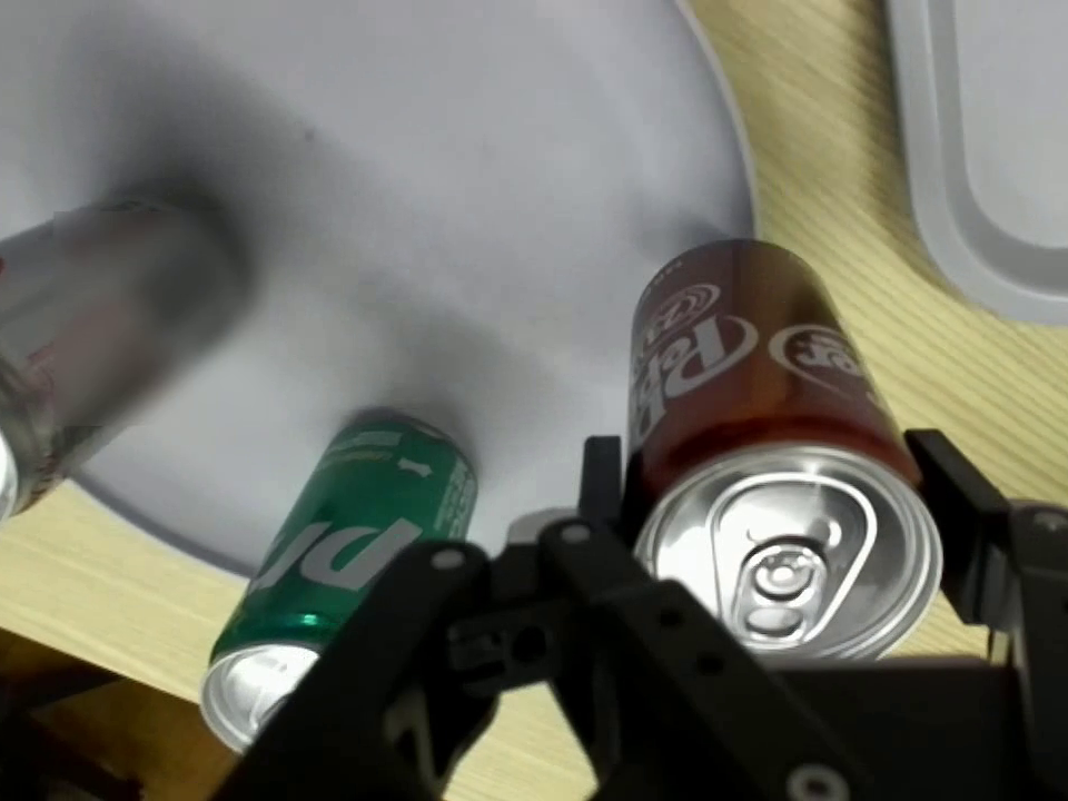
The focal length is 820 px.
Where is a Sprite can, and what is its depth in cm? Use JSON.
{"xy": [375, 501], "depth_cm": 24.3}
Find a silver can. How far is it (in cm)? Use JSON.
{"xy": [86, 323], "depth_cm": 19.8}
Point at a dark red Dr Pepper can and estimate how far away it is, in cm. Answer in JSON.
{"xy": [742, 344], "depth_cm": 16.1}
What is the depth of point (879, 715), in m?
0.090
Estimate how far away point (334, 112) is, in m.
0.240
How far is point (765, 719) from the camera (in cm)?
7.9
